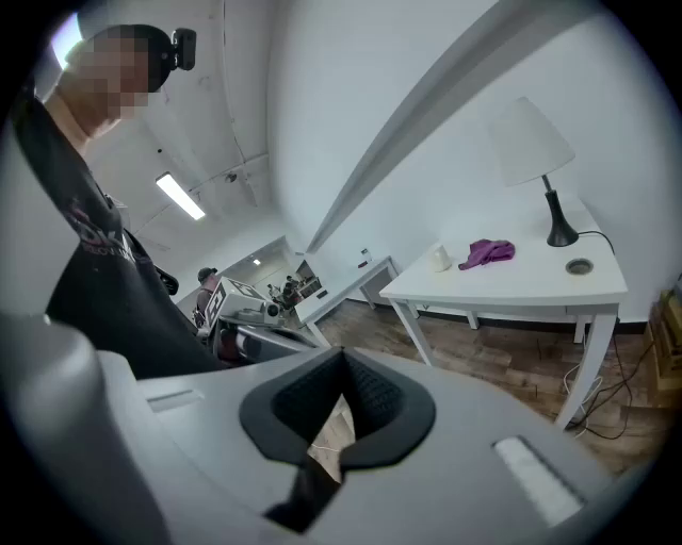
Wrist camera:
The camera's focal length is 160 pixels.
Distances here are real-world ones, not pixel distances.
Measure the straight-line distance from the spot at (226, 227) to the spot at (304, 153). Answer: Close to 2.93m.
If I'm looking through this camera, how far away is the spot at (304, 153)? Answer: About 1.40m.
Nearer to camera: the spot at (252, 182), or the spot at (362, 174)? Answer: I'd say the spot at (362, 174).
For this image, determine the depth of the spot at (226, 227). Answer: Maybe 3.17m.
Is the spot at (288, 238) at less than 2.2m from the camera? Return a boolean. Answer: false
How far is the spot at (248, 321) from me, looking through this camera? Answer: Depth: 0.18m.
